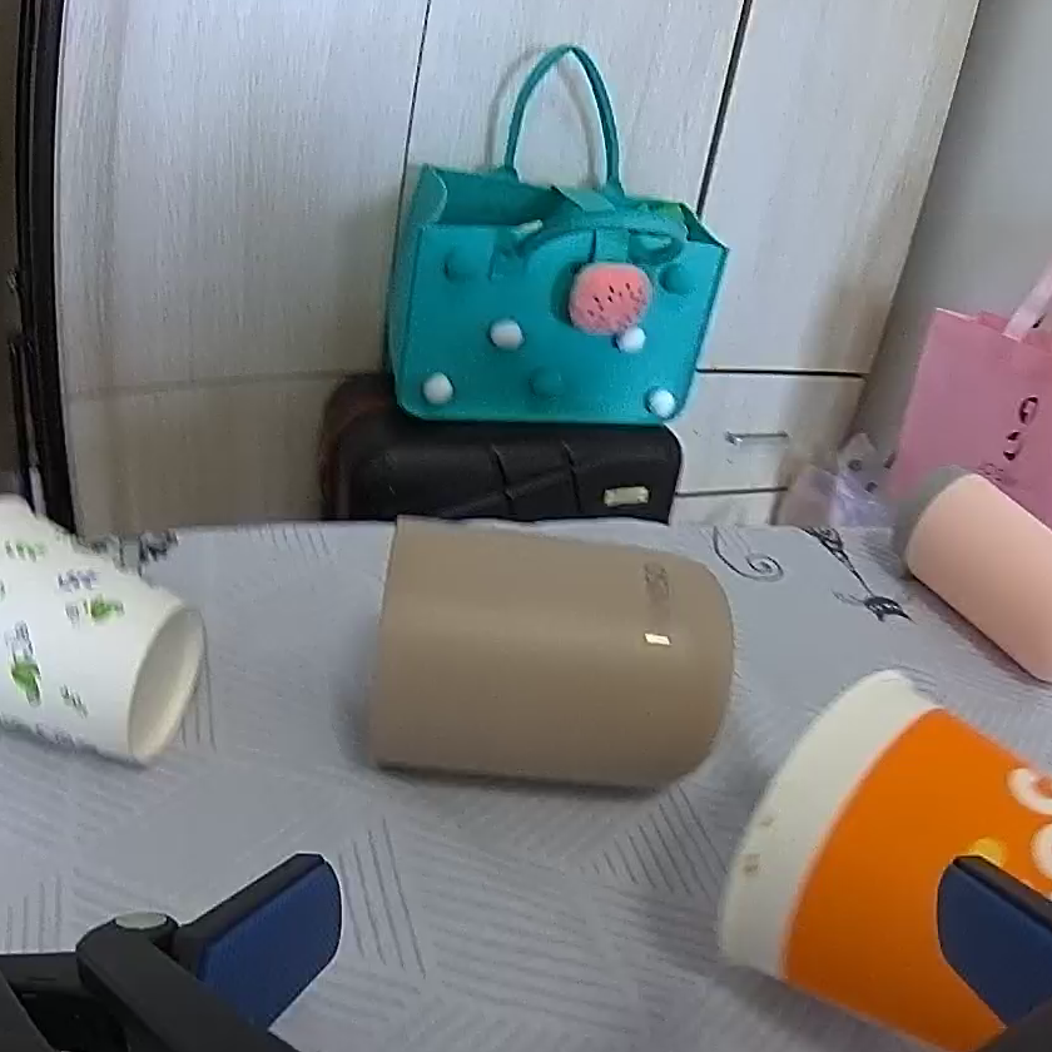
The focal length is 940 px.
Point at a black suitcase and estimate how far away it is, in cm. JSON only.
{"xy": [383, 462], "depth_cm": 81.3}
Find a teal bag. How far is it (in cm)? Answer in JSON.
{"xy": [530, 304], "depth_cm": 78.1}
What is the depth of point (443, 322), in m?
0.772
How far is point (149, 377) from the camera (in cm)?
84.5
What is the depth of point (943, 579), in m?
0.437
